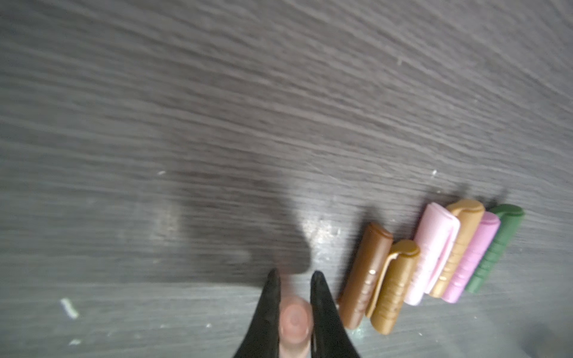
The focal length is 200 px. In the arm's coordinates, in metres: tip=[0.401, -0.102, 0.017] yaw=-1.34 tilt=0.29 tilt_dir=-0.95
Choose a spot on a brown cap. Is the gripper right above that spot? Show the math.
Brown cap: pixel (367, 270)
Spot straight below the gripper: (292, 286)
Offset right in the image ≈ 0.035 m
Offset up in the image ≈ 0.006 m
Image right, in the arm's axes = (cos(yaw), sin(yaw)) = (cos(-1.34), sin(-1.34)) = (0.229, -0.973)
Image up, in the arm's axes = (-sin(yaw), cos(yaw)) = (0.973, 0.229)
Move = offset right × image right + offset up × image up = 0.035 × (0.229, -0.973) + 0.006 × (0.973, 0.229) = (0.014, -0.033) m
New position = tip + move = (0.401, -0.102) + (0.014, -0.033) = (0.415, -0.135) m
Length of the move = √(0.014² + (-0.033)²) = 0.036 m
Lined up (within 0.02 m)? 0.036 ≥ 0.02, so no
